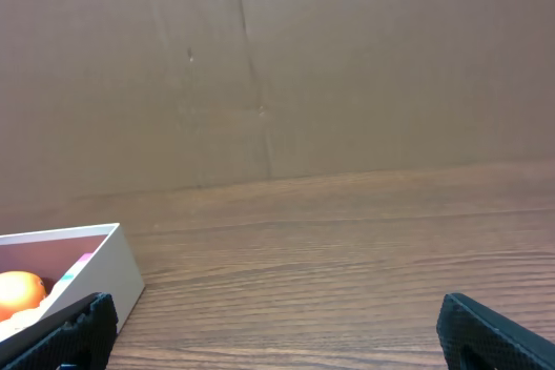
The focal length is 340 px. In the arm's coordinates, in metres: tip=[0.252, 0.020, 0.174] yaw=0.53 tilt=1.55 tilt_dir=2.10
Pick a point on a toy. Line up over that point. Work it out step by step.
Toy: at (9, 293)
Where the gripper would land: below the picture
Offset right in the picture ≈ -0.300 m
Offset up in the picture ≈ 0.199 m
Picture right, in the arm's axes = (cos(yaw), sin(yaw)) = (cos(0.53), sin(0.53)) = (0.863, 0.506)
Picture up, in the arm's axes = (-sin(yaw), cos(yaw)) = (-0.506, 0.863)
Move = offset right × picture right + offset up × picture up = -0.300 × (0.863, 0.506) + 0.199 × (-0.506, 0.863) = (-0.360, 0.020) m
New position = tip + move = (0.252, 0.020) + (-0.360, 0.020) = (-0.108, 0.040) m
Length of the move = √((-0.360)² + 0.020²) = 0.361 m
Lined up before moving (within 0.02 m)? 0.361 ≥ 0.02, so no
